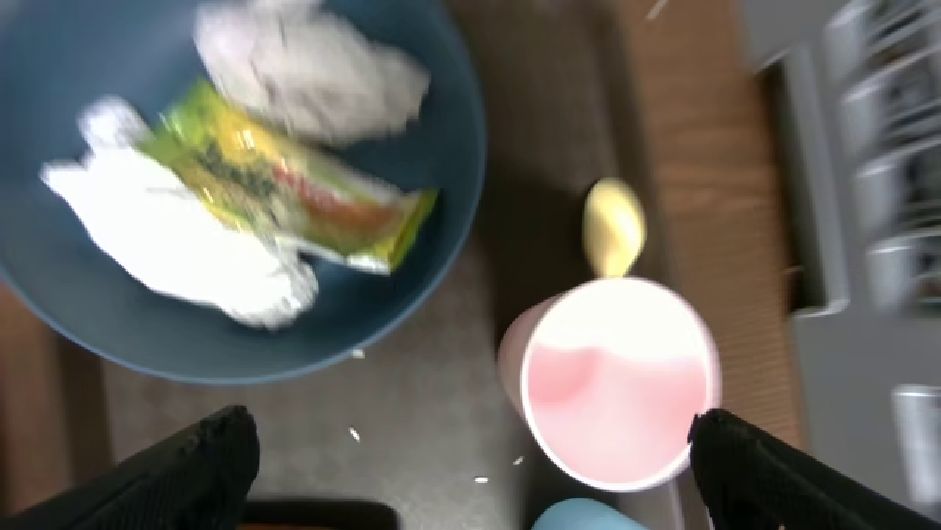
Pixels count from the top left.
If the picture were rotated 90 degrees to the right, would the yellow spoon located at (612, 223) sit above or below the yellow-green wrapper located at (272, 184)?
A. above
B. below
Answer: B
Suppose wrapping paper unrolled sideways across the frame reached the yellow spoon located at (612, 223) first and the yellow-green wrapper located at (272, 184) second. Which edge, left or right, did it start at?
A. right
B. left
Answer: A
